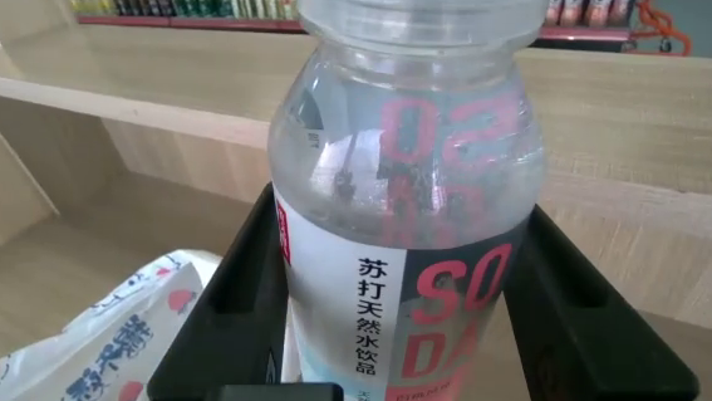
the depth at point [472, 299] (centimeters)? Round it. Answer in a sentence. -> The camera sees point [472, 299] at a depth of 9 cm.
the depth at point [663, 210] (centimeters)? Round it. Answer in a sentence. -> The camera sees point [663, 210] at a depth of 21 cm.
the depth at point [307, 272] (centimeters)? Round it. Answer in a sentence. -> The camera sees point [307, 272] at a depth of 9 cm.
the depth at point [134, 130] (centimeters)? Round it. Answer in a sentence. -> The camera sees point [134, 130] at a depth of 69 cm.
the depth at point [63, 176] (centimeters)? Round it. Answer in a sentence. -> The camera sees point [63, 176] at a depth of 68 cm.
